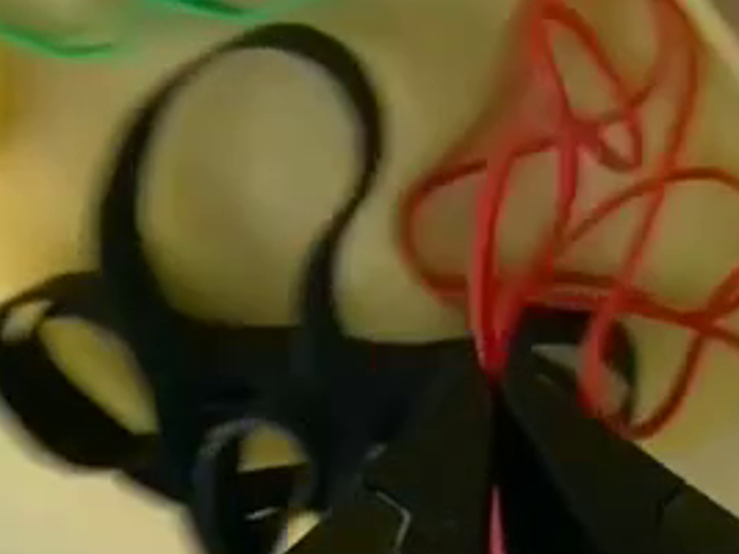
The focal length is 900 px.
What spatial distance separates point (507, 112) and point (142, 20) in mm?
73

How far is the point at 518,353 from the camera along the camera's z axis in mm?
186

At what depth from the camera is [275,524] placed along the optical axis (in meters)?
0.207

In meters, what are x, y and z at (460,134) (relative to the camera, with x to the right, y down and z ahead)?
(0.018, -0.028, 0.175)

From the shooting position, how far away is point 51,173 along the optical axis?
7.79 inches

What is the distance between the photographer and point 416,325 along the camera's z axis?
0.200 metres

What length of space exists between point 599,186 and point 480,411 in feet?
0.310

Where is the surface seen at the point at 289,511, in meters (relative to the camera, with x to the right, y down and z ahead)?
(-0.018, 0.053, 0.206)

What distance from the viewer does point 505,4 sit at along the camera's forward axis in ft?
0.526

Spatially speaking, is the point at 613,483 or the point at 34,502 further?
the point at 34,502

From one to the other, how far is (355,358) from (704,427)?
0.270ft

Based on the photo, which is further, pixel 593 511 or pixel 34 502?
pixel 34 502

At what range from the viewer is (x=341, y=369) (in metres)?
0.195

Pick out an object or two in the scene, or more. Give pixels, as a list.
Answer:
- red band [646, 228]

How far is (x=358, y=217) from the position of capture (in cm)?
18.9

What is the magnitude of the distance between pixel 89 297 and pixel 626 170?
0.119m

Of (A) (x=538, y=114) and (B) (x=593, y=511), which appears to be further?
(A) (x=538, y=114)

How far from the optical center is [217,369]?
203 millimetres
